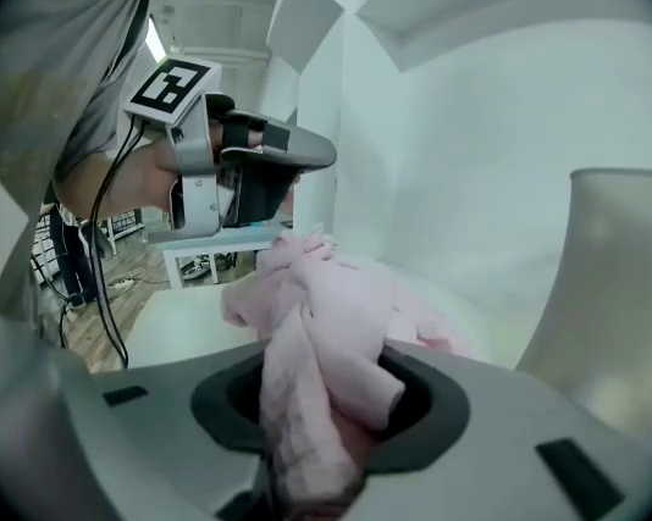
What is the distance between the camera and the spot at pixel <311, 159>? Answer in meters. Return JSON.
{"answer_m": 0.162}

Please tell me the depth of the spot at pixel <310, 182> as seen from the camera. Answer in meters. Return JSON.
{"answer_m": 0.533}

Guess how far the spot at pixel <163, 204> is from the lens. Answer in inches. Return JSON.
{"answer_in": 4.9}

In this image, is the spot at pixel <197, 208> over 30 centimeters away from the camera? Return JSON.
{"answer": false}

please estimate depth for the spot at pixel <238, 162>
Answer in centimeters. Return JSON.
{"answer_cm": 14.3}

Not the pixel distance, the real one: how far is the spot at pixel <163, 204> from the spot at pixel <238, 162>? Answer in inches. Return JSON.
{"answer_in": 3.0}

